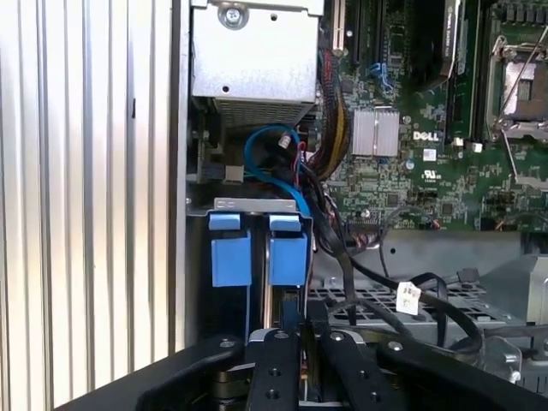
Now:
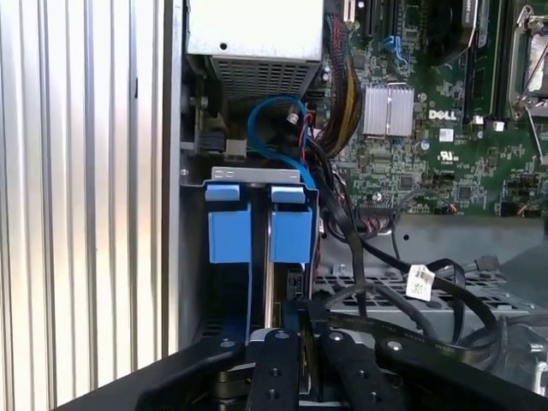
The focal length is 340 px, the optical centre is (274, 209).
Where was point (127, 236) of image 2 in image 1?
[124, 252]
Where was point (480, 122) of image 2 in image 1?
[460, 143]
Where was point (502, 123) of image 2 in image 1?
[480, 145]
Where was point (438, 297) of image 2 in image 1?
[423, 309]
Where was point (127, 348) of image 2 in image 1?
[124, 361]
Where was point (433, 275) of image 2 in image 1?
[419, 291]
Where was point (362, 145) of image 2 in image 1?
[351, 165]
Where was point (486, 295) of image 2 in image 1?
[467, 306]
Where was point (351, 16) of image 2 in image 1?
[340, 44]
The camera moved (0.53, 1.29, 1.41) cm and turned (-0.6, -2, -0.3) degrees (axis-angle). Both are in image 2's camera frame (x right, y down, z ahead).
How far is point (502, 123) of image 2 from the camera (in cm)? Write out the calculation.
In image 1: (480, 145)
Lens distortion: small
Without the rotation = (480, 145) rotated by (0.6, 2, 0.3) degrees = (497, 141)
Disparity in y = 141 − 123 = 18 px
Pixels from centre = 141 − 209 = -68 px
Depth = (focal length × move down − pixels from centre × move ahead) ÷ disparity = (340 × 1.29 − (-68) × 1.41) ÷ 18 = (438.6 − (-95.88)) ÷ 18 = 534.48 ÷ 18 = 29.7 cm
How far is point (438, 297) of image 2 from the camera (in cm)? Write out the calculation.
In image 1: (423, 309)
Lens distortion: small
Without the rotation = (423, 309) rotated by (0.6, 2, 0.3) degrees = (436, 308)
Disparity in y = 308 − 297 = 11 px
Pixels from centre = 308 − 209 = 99 px
Depth = (focal length × move down − pixels from centre × move ahead) ÷ disparity = (340 × 1.29 − 99 × 1.41) ÷ 11 = (438.6 − 139.59) ÷ 11 = 299.01 ÷ 11 = 27.2 cm
